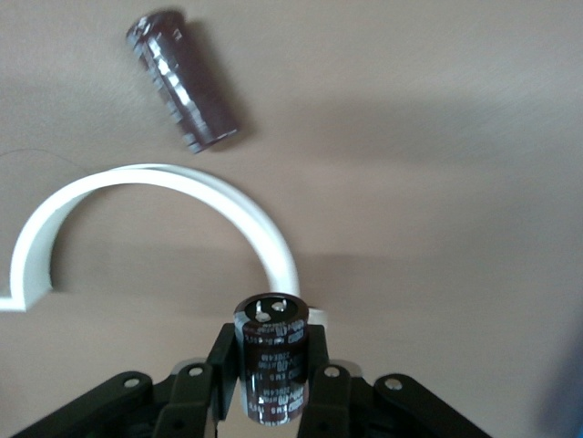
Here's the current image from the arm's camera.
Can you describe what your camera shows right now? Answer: Two dark cylindrical capacitors are in view over a plain beige surface, one lying on its side and the other upright between my black gripper fingers. A curved white strip arches across the left side, behind the upright one.
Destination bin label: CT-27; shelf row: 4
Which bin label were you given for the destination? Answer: The destination bin label is CT-27.
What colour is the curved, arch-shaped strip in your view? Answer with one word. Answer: White
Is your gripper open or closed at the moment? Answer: My gripper is closed around an object.
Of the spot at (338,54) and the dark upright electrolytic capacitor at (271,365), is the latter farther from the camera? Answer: No.
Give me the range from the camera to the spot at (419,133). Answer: Approx. 0.192 metres.
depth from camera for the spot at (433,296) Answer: Approx. 0.224 metres.
